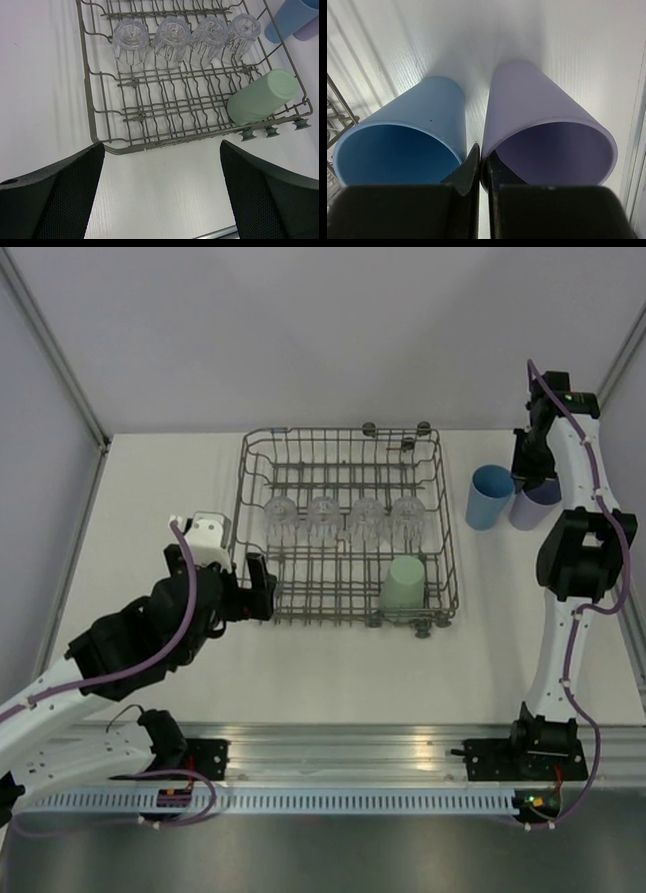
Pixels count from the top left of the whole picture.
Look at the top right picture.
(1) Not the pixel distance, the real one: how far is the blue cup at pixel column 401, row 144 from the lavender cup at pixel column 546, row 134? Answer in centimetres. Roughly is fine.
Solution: 14 cm
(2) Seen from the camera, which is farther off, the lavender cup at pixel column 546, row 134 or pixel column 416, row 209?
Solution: the lavender cup at pixel column 546, row 134
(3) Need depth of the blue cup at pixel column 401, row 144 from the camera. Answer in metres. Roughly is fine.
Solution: 0.19 m
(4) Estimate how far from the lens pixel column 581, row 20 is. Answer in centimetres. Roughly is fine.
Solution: 20 cm
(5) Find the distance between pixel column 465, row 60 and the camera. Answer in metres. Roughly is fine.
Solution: 0.22 m
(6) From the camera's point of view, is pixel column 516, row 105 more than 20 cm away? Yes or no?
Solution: no
